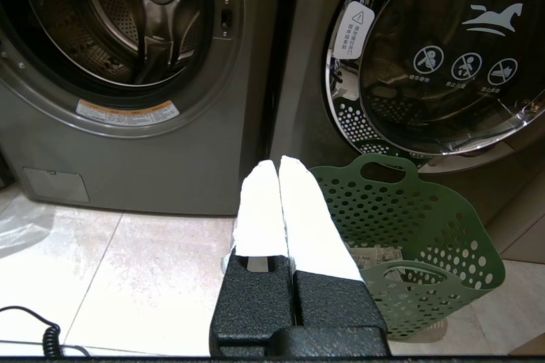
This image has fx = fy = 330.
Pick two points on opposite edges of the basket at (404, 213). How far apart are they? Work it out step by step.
Physical span ≈ 36.6 cm
Edge pixels: (375, 153), (452, 312)
Apparent span = √((452 − 375)² + (312 − 153)²) = 177 px
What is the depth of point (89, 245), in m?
0.910
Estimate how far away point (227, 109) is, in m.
0.762
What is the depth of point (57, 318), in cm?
75.9
